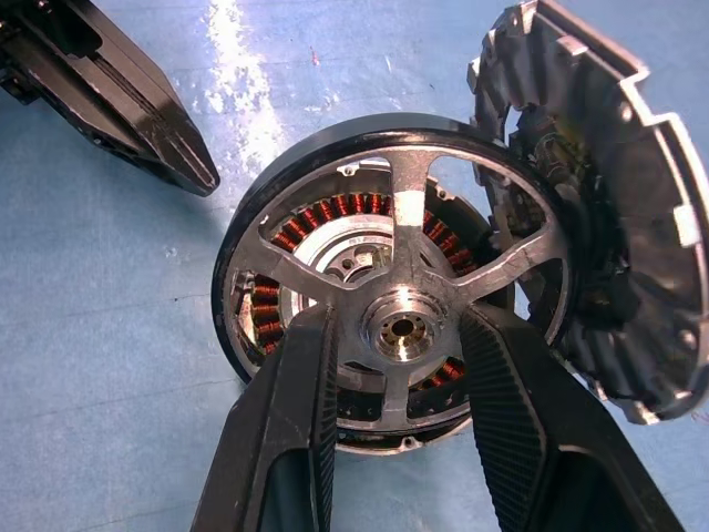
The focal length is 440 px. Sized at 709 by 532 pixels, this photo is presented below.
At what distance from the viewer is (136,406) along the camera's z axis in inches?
5.94

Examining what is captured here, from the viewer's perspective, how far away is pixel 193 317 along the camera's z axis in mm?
164

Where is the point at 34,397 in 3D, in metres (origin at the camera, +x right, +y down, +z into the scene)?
(-0.108, 0.044, 0.146)

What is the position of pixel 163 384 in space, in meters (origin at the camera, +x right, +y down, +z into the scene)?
(-0.067, 0.041, 0.155)

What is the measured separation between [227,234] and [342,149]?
0.031 m

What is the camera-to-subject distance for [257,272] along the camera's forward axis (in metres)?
0.096

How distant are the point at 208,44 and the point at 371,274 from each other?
0.173m

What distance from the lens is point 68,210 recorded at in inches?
6.64

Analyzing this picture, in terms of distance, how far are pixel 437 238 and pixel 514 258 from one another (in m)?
0.030

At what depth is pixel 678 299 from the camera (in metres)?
0.075

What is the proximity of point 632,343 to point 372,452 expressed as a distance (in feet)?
0.222

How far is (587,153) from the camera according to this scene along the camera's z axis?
81mm

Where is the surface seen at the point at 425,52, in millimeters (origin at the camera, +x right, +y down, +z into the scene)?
(39, -114, 229)

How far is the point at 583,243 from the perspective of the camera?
0.294 ft

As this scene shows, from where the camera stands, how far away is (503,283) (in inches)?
3.75

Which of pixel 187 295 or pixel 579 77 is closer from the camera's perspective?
pixel 579 77

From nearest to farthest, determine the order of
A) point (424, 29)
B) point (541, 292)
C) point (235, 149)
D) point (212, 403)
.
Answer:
1. point (541, 292)
2. point (212, 403)
3. point (235, 149)
4. point (424, 29)

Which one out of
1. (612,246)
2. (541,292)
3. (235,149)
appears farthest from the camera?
(235,149)

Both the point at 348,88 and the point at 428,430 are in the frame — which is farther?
the point at 348,88

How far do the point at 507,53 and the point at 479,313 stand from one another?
57 millimetres

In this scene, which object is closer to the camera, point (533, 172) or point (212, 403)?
point (533, 172)

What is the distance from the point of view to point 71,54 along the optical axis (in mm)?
159

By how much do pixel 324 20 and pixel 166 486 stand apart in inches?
8.72
